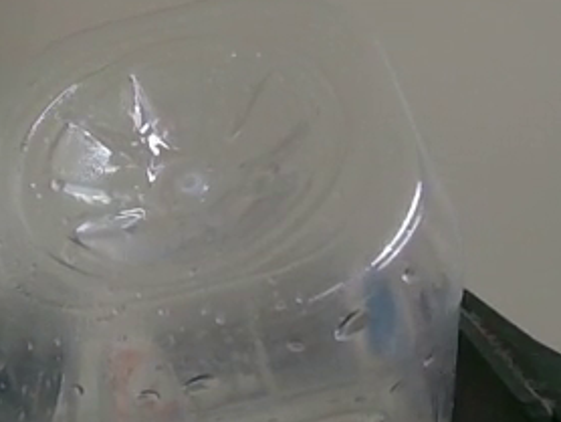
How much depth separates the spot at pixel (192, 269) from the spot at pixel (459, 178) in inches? The spot at pixel (459, 178) sits 18.1 inches further back.
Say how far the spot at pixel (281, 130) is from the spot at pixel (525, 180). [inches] Straight line: 18.2 inches.
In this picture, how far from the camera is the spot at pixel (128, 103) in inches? 5.3 inches.
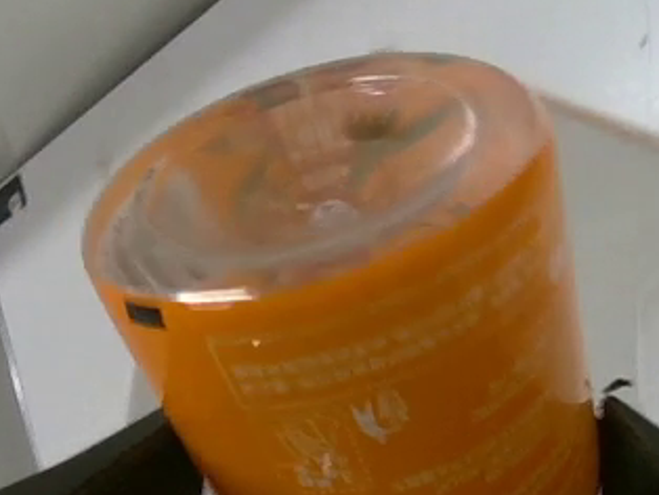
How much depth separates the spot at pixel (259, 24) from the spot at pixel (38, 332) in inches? The spot at pixel (38, 332) sits 11.1 inches further back.
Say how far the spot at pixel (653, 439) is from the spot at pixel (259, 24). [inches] Straight line: 21.8 inches.
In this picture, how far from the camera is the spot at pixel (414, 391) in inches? 3.9 inches.
